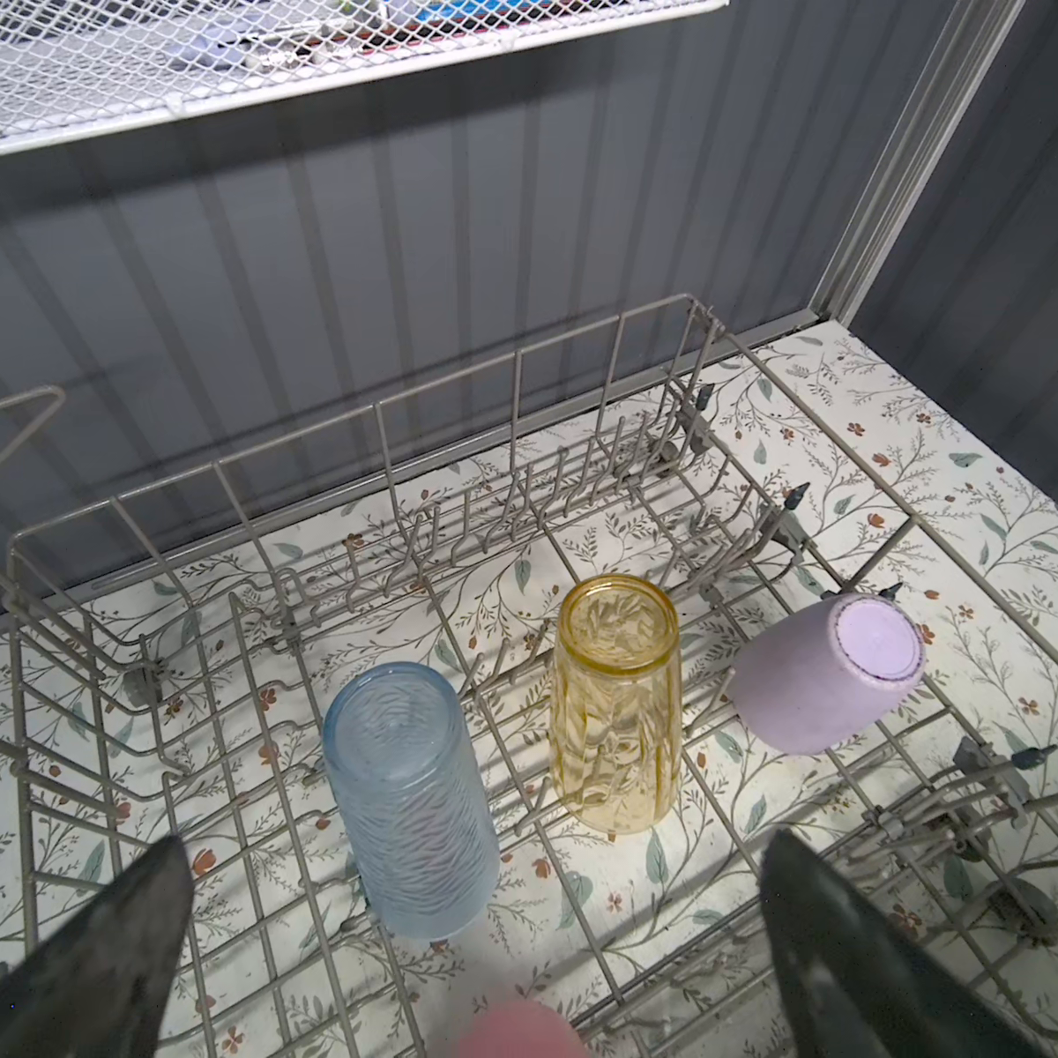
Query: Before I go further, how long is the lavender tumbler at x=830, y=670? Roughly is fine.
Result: The true length of the lavender tumbler at x=830, y=670, not its pixel size, is 11 centimeters.
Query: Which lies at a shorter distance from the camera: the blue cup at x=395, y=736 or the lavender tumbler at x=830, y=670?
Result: Weighing the blue cup at x=395, y=736 against the lavender tumbler at x=830, y=670 for camera distance, the nearer is the blue cup.
